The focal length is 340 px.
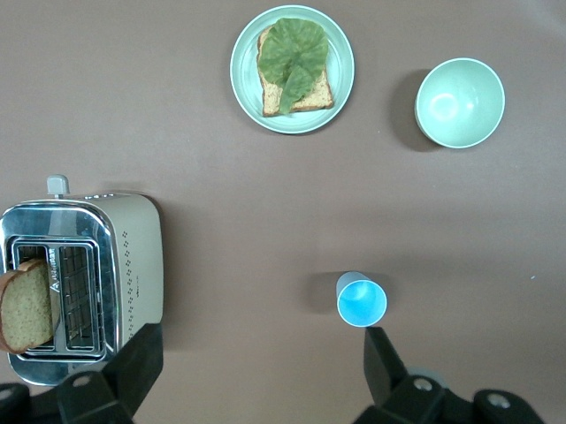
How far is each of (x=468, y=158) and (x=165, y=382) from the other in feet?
2.234

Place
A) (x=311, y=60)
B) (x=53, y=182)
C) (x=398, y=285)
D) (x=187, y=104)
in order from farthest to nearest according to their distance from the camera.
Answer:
(x=398, y=285), (x=187, y=104), (x=311, y=60), (x=53, y=182)

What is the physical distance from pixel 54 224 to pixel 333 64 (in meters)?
0.470

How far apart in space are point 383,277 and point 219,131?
385 mm

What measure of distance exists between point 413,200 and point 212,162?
353 millimetres

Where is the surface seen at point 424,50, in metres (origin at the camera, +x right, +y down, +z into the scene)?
(0.230, -0.273, 0.561)

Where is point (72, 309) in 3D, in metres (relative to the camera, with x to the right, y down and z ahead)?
(-0.290, 0.127, 0.460)

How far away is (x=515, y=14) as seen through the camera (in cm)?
55.3

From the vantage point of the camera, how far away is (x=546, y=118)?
573 millimetres

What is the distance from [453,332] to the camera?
62.3 centimetres

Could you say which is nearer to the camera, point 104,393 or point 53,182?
point 104,393

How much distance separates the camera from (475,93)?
549mm

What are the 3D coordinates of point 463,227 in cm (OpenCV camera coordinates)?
(31.2, 2.1, 59.8)

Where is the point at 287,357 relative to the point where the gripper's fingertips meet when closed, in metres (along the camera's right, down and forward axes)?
(0.014, 0.200, 0.469)

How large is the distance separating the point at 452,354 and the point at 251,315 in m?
0.378

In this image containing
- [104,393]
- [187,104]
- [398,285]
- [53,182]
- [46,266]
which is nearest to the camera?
[104,393]

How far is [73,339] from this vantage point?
46.0cm

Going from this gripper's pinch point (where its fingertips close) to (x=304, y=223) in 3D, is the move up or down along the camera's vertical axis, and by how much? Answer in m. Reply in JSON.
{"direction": "up", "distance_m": 0.050}

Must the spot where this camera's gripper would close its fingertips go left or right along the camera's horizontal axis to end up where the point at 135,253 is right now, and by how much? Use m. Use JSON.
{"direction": "left", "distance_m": 0.204}

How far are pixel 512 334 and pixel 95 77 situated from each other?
34.01 inches

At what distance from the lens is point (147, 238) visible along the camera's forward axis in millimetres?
529

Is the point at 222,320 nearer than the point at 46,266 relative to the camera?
No

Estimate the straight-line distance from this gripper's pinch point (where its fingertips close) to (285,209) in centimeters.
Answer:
44.0

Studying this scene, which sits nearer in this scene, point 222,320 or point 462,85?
point 462,85

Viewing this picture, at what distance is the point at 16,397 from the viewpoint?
0.099 metres

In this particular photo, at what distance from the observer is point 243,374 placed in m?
0.638

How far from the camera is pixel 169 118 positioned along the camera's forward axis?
580 mm
